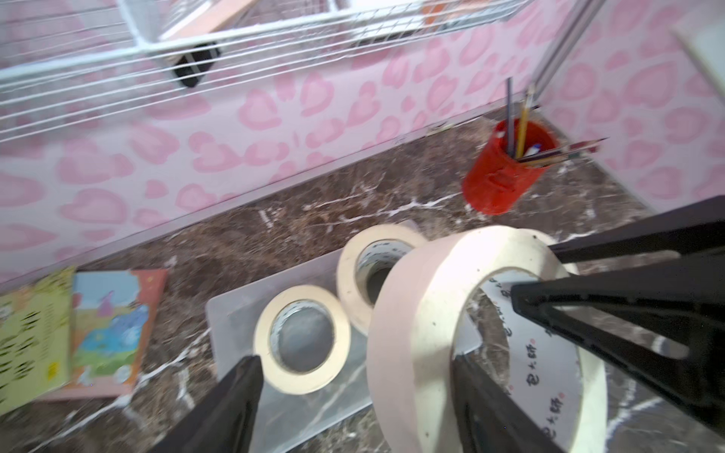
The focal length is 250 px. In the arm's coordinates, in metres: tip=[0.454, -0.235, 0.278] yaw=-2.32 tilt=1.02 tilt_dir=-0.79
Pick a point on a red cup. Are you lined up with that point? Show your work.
Red cup: at (497, 181)
Spot straight below the gripper: (345, 385)
Error right in the image ≈ 0.223 m
Error up in the image ≈ 0.243 m
Image right, in the arm's axes = (cos(yaw), sin(yaw)) = (cos(-2.32), sin(-2.32)) = (-0.681, -0.732)
Image up, in the arm's axes = (-sin(yaw), cos(yaw)) = (0.732, -0.681)
Move = error right × image right + error up × image up = 0.223 × (-0.681, -0.732) + 0.243 × (0.732, -0.681) = (0.026, -0.329) m
Goal = tip + move = (0.454, -0.235) + (0.026, -0.329) = (0.480, -0.564) m
Length of the move = √(0.026² + (-0.329)²) = 0.330 m
Lined up (within 0.02 m)? 0.330 ≥ 0.02, so no
